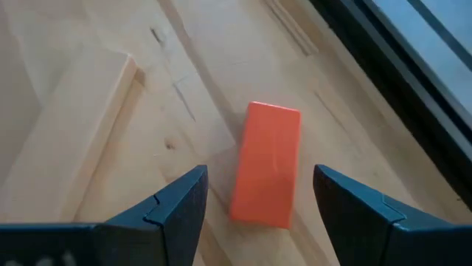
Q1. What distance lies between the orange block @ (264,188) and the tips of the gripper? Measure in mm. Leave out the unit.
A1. 10

